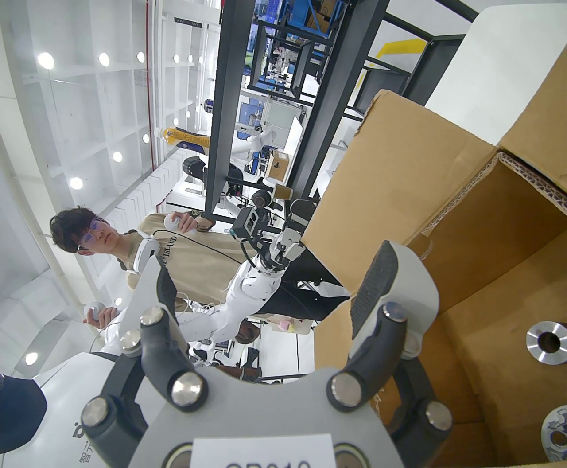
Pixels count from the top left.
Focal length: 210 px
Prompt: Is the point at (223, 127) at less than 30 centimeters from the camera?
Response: Nope.

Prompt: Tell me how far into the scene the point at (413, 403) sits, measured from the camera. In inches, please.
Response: Approximately 2.7 inches.

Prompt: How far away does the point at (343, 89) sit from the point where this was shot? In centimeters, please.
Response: Approximately 55.0 centimeters.

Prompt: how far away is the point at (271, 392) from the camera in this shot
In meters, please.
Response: Approximately 0.058 meters.

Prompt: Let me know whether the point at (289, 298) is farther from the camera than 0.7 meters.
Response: Yep.

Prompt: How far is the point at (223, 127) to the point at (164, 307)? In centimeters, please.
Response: Approximately 69.7 centimeters.

